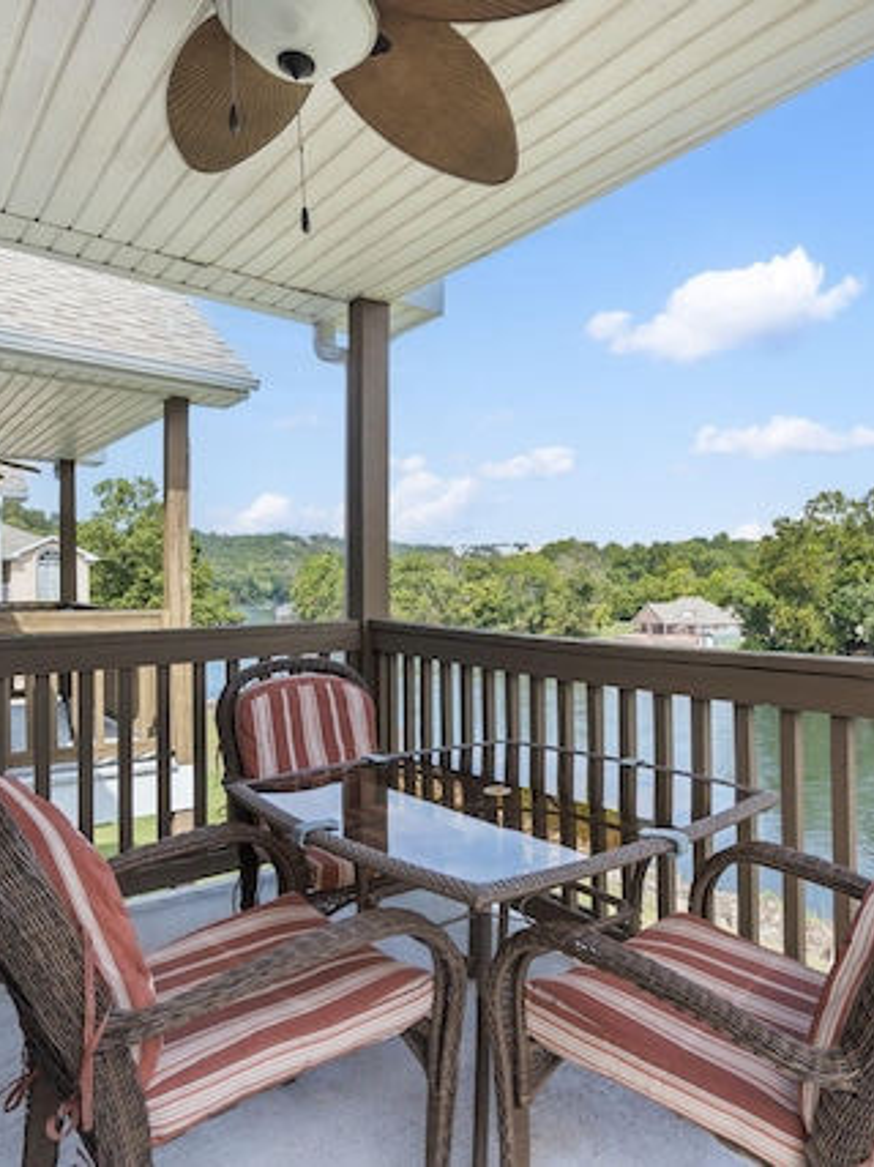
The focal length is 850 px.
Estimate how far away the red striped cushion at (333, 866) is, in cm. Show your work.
Endpoints: (310, 869), (355, 869)
True span ≈ 14.1 cm
Span in pixels = 355 − 310 = 45 px
Depth = focal length × true span / span in pixels = 850 × 14.1 / 45 = 266.3 cm
